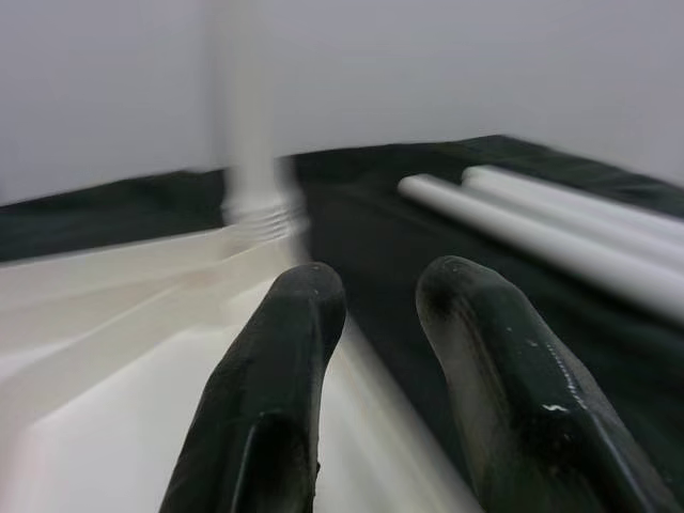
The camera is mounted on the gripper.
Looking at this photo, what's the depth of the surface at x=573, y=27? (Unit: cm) roughly 77.6 centimetres
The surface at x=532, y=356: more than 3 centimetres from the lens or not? yes
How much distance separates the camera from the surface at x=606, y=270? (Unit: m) roughly 0.334 metres
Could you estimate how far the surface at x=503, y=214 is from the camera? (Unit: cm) roughly 42.7 centimetres
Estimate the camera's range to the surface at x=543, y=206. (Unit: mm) roughly 456 millimetres
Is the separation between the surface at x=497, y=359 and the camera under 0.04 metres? no
